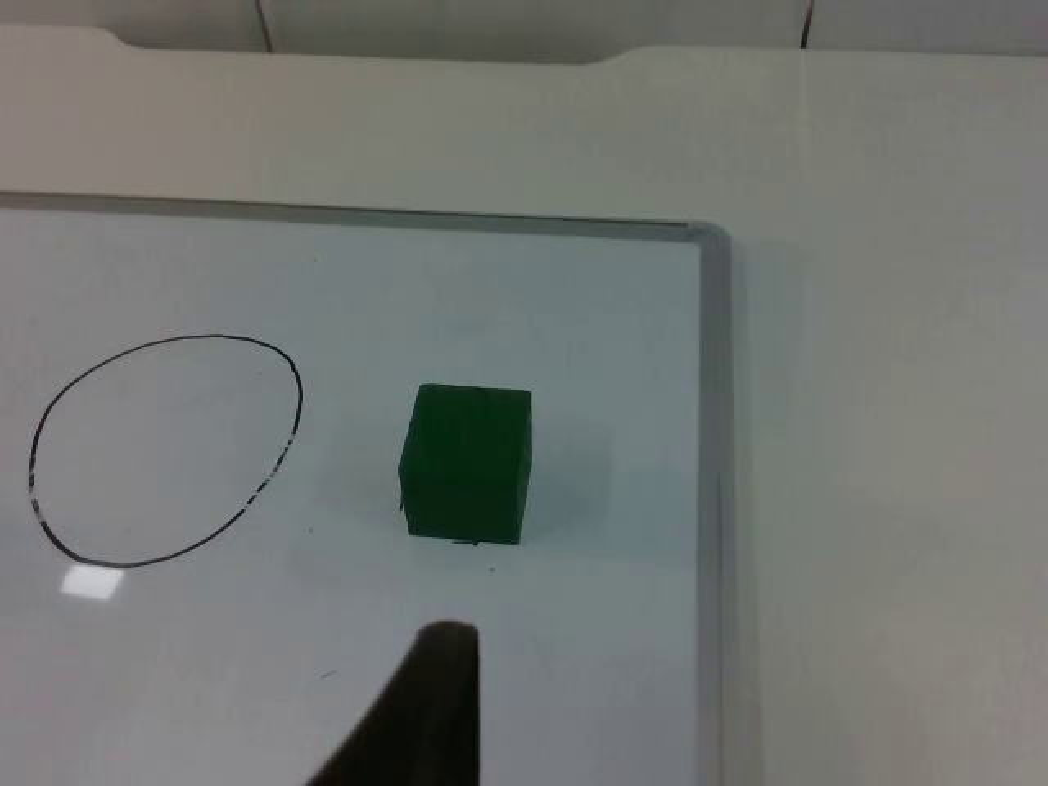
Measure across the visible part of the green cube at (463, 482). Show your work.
Physical size: about 6.8 cm
Opposite edges: (459, 543), (470, 386)
Size in pixels = sqrt((470 - 459)^2 + (543 - 386)^2) = 157 px
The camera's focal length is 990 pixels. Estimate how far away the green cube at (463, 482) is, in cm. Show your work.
Depth = focal length * physical size / size in pixels = 990 * 6.8 / 157 = 42.9 cm
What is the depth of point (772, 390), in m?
0.484
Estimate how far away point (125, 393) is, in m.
0.500
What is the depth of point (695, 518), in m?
0.434
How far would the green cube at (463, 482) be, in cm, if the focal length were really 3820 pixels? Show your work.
Depth = focal length * physical size / size in pixels = 3820 * 6.8 / 157 = 165.5 cm
